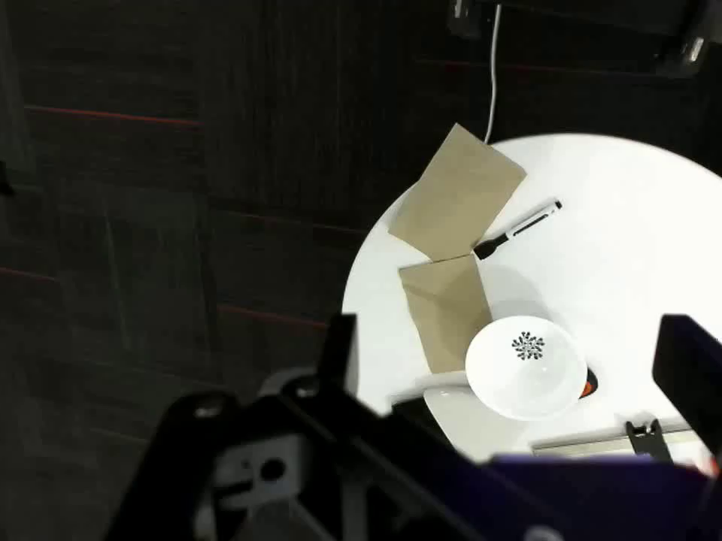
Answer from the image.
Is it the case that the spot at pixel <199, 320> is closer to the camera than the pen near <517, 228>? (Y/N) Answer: N.
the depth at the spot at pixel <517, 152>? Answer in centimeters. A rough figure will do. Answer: 64 cm.
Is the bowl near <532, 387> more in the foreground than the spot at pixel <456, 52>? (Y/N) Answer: Y.
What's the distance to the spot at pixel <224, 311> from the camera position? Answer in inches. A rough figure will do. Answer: 67 in.
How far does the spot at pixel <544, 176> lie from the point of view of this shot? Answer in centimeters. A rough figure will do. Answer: 64 cm.
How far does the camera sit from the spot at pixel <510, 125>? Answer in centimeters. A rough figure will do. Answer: 127 cm.
